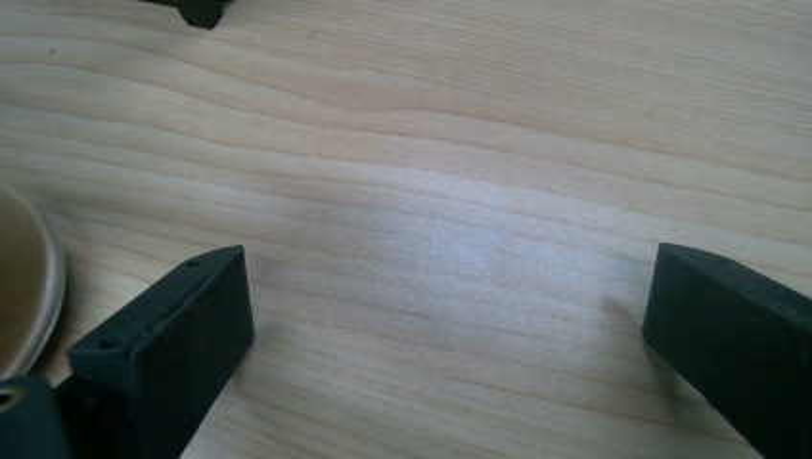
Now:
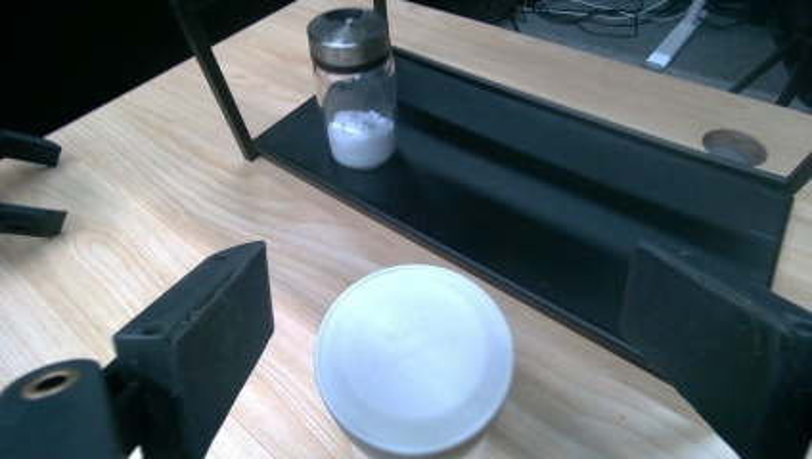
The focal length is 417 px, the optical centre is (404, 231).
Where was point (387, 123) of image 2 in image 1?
out of view
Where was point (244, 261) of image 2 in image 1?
on the gripper
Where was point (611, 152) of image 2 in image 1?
out of view
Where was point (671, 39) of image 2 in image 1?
out of view
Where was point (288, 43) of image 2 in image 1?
out of view
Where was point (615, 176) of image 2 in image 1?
out of view
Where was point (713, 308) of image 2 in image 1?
on the gripper
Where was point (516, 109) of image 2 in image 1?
out of view
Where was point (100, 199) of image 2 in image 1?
out of view
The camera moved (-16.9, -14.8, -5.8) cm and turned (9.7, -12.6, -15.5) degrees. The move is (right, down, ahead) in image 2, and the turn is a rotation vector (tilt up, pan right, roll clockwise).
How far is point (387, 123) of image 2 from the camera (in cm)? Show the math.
Match in image 1: out of view, so can't triangulate
Depth by eye: about 31.5 cm
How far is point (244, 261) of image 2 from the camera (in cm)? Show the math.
Match in image 1: it moves with the camera, so can't triangulate
Depth by eye: about 8.1 cm
